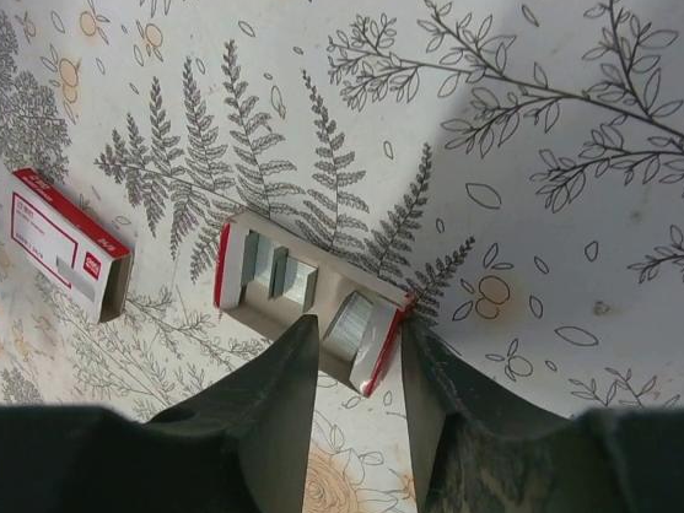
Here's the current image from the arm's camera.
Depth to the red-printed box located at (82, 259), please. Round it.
20 cm

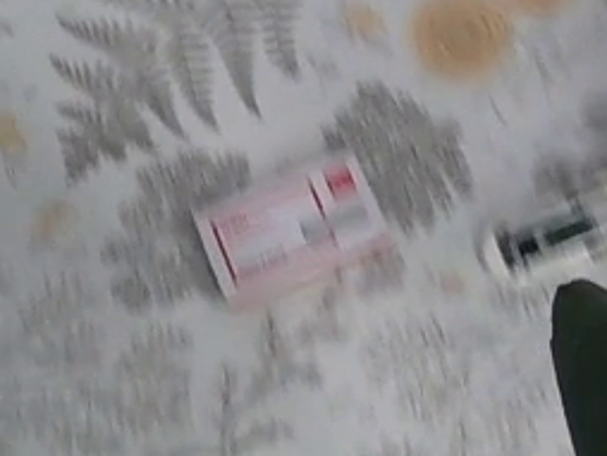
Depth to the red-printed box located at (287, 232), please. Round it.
36 cm

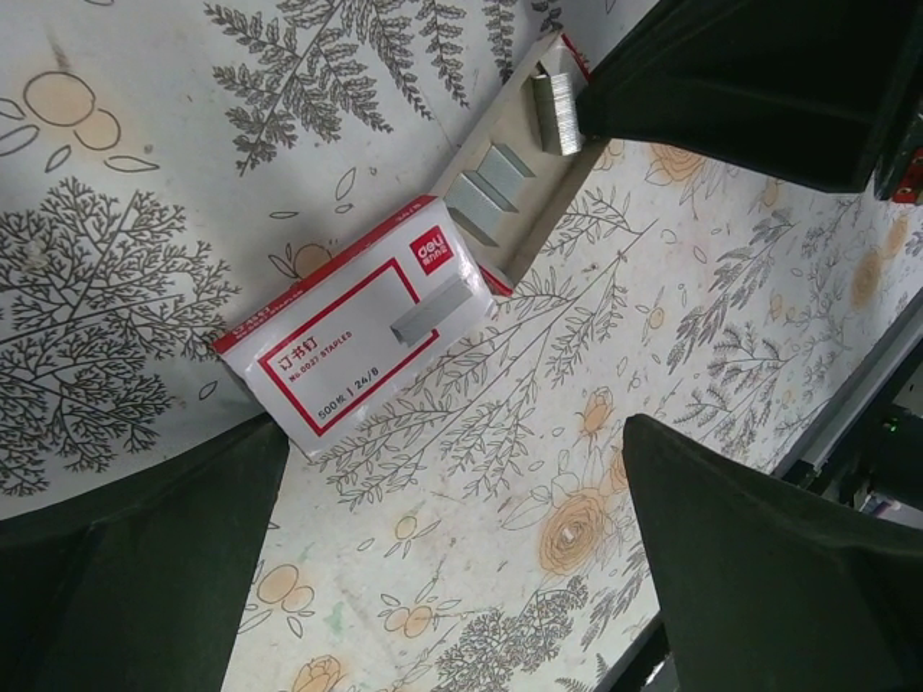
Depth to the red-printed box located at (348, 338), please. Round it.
14 cm

